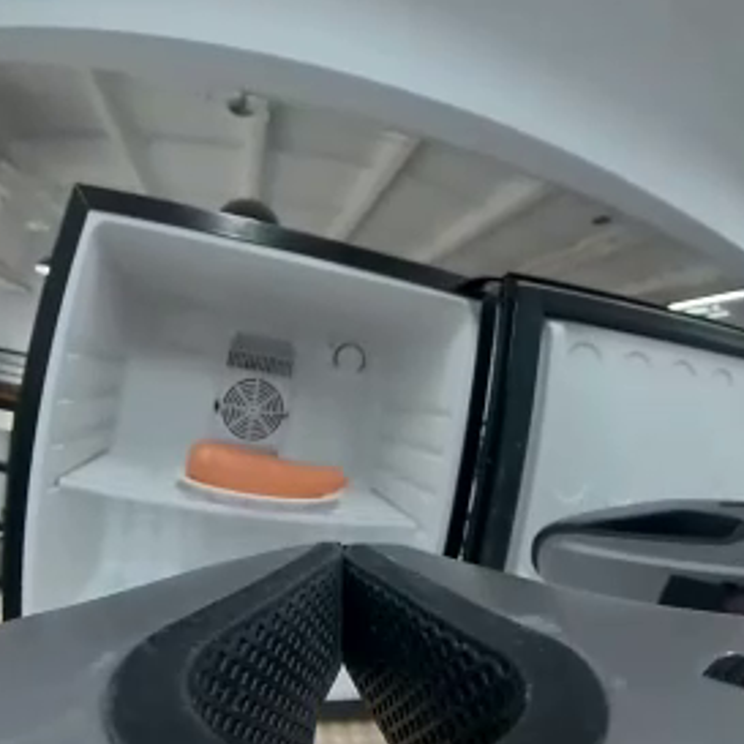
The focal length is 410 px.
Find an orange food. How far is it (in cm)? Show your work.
Location: (216, 464)
Opposite edges: (188, 458), (340, 491)
Apparent size = sqrt((340 - 188)**2 + (491 - 458)**2) = 156 px
Physical size ~ 15.9 cm
Distance = focal length * physical size / apparent size = 410 * 15.9 / 156 = 41.8 cm
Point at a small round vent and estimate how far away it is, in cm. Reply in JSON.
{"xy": [252, 407], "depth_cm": 52.9}
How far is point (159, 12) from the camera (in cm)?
111.8
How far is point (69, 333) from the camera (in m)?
0.312
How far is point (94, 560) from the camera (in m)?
0.445
